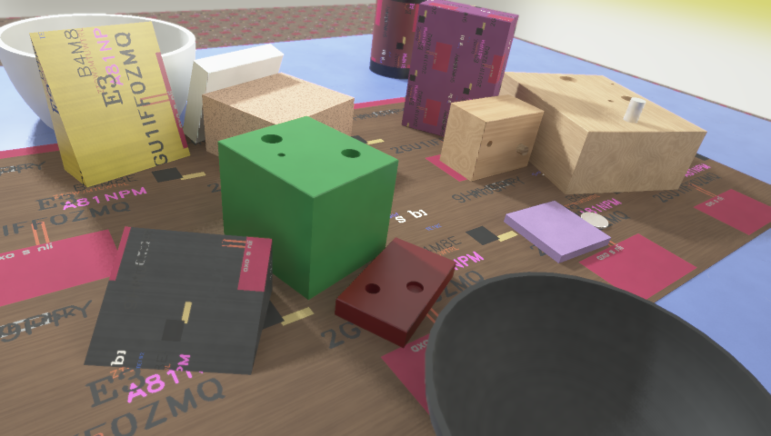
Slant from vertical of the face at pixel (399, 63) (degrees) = 0°
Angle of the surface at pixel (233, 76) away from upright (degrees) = 18°
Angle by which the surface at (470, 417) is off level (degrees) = 33°
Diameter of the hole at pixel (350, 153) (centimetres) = 1.2 cm
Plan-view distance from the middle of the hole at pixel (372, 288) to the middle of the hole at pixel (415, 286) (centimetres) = 2.5 cm
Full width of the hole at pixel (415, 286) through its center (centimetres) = 1.0 cm
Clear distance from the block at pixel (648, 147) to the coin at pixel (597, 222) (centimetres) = 3.1 cm
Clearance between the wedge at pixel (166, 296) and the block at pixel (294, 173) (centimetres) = 0.9 cm
